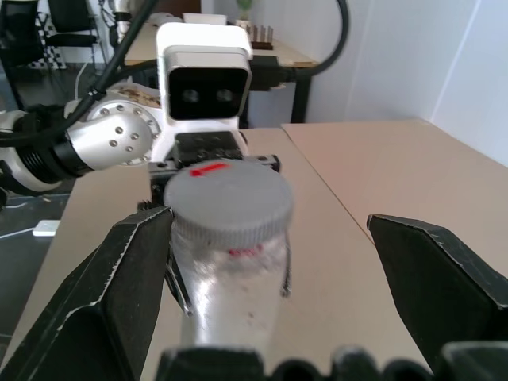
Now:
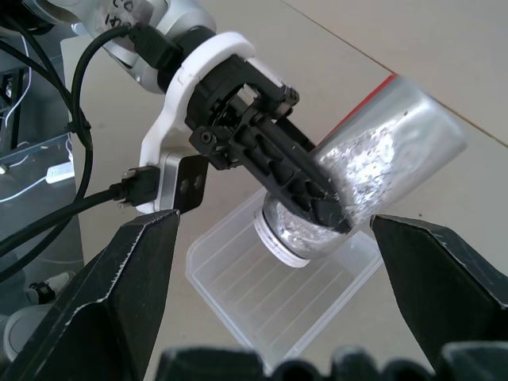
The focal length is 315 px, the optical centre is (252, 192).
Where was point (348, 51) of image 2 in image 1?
[354, 226]
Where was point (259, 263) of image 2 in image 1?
out of view
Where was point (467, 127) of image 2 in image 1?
hidden
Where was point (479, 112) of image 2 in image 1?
hidden
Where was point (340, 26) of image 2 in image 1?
[352, 197]
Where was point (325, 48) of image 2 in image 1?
[334, 215]
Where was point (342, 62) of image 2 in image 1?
[346, 236]
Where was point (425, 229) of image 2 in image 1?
on the gripper
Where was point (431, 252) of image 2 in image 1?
on the gripper
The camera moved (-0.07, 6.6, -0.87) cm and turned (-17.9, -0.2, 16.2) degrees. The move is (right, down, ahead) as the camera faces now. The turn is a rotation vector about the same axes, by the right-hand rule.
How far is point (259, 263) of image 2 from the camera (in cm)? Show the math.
Same point in image 1: out of view, so can't triangulate
Depth: about 25.3 cm
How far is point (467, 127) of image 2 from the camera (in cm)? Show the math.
Same point in image 1: hidden, so can't triangulate
Depth: about 31.3 cm
